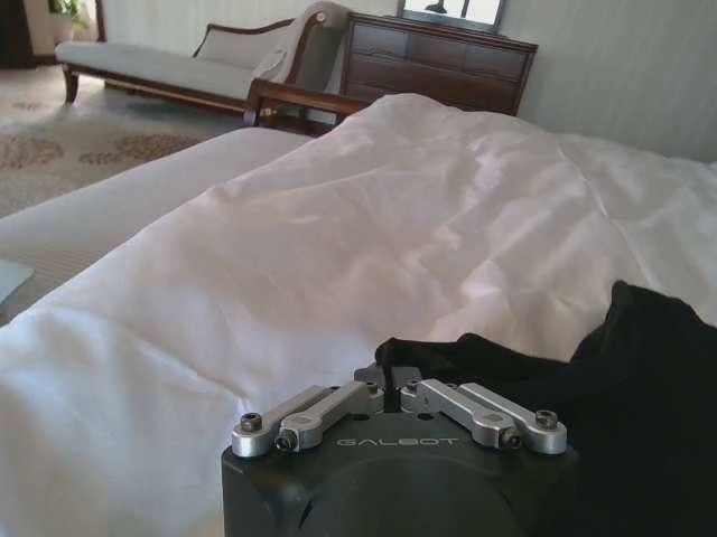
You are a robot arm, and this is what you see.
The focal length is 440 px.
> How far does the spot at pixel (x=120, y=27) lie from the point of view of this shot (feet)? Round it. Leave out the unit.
11
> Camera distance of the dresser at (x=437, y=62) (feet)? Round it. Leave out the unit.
9
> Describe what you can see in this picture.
A gripper is holding a piece of black fabric over a bed with rumpled white bedding. Behind the bed are a brown wooden chest of drawers and a pale chaise longue with wooden trim. A patterned carpet covers the floor on the left.
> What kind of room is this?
A bedroom.
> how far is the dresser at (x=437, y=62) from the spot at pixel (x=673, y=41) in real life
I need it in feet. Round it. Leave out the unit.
5
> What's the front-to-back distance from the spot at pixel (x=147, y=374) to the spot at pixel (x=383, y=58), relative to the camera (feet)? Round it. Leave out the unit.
8
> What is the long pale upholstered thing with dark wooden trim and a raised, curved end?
It is a chaise longue.
